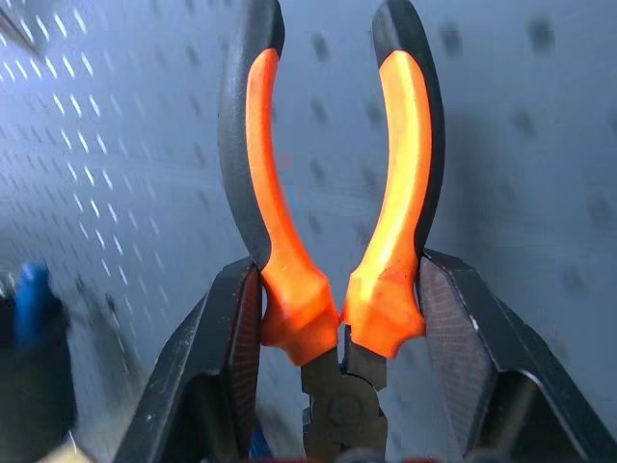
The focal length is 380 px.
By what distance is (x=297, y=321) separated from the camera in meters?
0.085

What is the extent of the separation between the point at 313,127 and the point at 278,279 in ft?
0.277

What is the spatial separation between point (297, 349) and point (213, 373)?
30 millimetres

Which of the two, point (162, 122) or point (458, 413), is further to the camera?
point (162, 122)

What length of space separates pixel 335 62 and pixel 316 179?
0.045 m

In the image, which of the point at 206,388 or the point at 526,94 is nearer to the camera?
the point at 206,388

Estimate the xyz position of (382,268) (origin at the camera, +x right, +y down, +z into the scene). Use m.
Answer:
(0.018, 0.008, 0.085)

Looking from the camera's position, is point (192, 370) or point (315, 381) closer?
point (192, 370)

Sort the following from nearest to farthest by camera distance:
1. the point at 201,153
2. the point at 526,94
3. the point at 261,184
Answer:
the point at 261,184 < the point at 526,94 < the point at 201,153

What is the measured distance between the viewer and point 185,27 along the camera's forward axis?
168mm

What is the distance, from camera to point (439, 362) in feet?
0.273

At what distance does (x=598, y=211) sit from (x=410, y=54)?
7.4 centimetres

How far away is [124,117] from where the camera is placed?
20.7 centimetres

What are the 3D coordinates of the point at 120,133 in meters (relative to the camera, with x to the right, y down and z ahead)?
(-0.105, -0.056, 0.213)

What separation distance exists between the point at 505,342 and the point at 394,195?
1.48 inches

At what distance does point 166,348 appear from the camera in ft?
0.227

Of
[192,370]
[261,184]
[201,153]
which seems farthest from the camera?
[201,153]

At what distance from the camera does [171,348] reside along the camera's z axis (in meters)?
0.068

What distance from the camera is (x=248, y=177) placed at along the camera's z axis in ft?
0.271

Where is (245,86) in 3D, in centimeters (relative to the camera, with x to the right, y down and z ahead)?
(-1.3, -3.1, 8.1)

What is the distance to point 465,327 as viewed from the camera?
70 millimetres

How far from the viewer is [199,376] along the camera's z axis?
2.39 inches

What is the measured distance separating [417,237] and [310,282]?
0.027m
